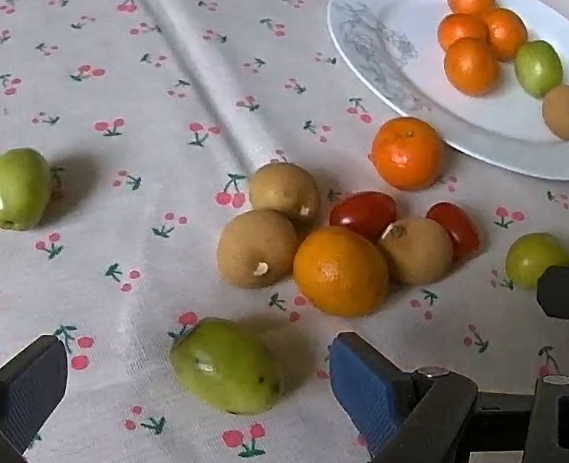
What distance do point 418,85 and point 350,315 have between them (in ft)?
0.493

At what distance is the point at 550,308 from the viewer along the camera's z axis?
0.194m

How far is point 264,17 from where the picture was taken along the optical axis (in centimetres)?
32.1

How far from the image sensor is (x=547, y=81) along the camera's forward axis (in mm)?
293

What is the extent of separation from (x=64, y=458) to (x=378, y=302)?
4.65 inches

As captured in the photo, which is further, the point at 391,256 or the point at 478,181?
the point at 478,181

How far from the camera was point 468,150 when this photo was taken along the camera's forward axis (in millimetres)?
254

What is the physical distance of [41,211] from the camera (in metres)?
0.207

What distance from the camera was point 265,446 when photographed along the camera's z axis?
0.576 feet

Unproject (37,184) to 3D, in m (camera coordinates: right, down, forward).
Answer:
(-0.093, -0.017, 0.203)

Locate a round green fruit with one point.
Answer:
(537, 260)

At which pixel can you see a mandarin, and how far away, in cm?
(406,153), 23.9 cm

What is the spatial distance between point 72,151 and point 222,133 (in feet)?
0.224

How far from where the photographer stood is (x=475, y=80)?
28.2 cm

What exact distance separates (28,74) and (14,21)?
5.6 cm

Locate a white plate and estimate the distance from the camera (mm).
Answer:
(370, 45), 300 mm

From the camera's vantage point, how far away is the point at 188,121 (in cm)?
25.8

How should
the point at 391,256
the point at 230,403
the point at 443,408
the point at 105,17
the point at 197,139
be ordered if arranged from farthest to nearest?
the point at 105,17 > the point at 197,139 > the point at 391,256 > the point at 230,403 > the point at 443,408

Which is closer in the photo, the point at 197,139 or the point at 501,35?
the point at 197,139

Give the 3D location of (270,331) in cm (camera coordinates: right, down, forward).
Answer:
(-0.5, 3.5, 20.1)
